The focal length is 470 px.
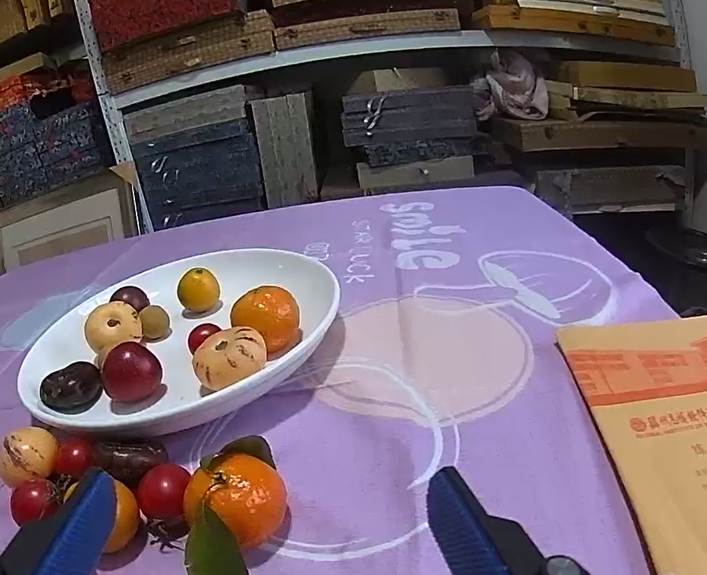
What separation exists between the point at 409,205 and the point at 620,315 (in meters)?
0.378

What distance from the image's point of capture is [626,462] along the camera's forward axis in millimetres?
199

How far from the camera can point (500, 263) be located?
443 mm

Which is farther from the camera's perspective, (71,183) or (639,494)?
(71,183)

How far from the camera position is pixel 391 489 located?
0.212 m

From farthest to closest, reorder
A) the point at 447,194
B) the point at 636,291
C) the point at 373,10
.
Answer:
the point at 373,10
the point at 447,194
the point at 636,291

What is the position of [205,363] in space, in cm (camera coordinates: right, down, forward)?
(-8.8, 4.5, 26.5)

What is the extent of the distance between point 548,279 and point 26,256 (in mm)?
1588

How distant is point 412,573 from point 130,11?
4.671 ft

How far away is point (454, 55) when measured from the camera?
140.5 cm

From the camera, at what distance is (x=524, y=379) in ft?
0.915

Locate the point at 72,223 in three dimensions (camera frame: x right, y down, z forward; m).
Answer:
(-0.891, -0.234, 1.303)

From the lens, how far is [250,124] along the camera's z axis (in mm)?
1355

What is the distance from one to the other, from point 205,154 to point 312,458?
1301 millimetres

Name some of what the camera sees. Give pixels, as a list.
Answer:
- orange fruit (123, 518)

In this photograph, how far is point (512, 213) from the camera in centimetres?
58.6

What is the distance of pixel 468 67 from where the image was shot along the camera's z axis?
1404 mm

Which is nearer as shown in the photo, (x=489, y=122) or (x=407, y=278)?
(x=407, y=278)
